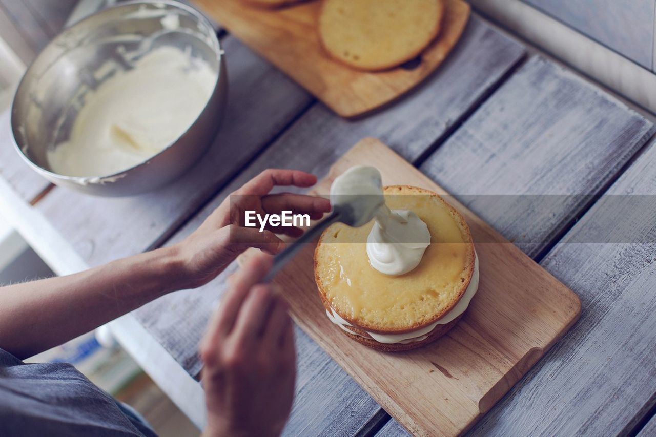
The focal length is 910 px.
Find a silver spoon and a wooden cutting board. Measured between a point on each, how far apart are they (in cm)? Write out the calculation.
Silver spoon: at (339, 213), depth ≈ 83.7 cm
Wooden cutting board: at (469, 346), depth ≈ 90.1 cm
Gap in the image plane ≈ 18.5 cm
Depth gap = 90.1 - 83.7 = 6.4 cm
Straight-line distance = √(gap in the image plane² + depth gap²) = √(18.5² + 6.4²) = 19.6 cm
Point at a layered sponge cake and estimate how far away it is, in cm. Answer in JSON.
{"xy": [402, 293], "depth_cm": 89.1}
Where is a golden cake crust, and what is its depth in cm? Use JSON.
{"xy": [445, 307], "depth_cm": 87.5}
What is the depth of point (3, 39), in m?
1.27
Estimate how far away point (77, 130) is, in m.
1.12
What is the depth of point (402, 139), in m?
1.06
